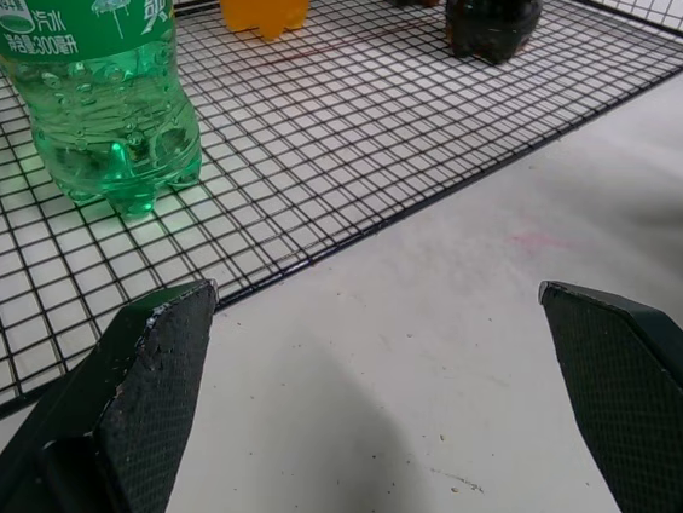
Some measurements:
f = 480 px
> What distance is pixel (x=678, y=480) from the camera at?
6.1 cm.
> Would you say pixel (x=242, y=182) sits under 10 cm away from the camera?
No.
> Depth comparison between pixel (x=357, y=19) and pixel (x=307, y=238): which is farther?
Pixel (x=357, y=19).
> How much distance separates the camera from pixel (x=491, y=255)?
18.9 cm.
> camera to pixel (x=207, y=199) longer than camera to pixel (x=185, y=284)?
Yes.
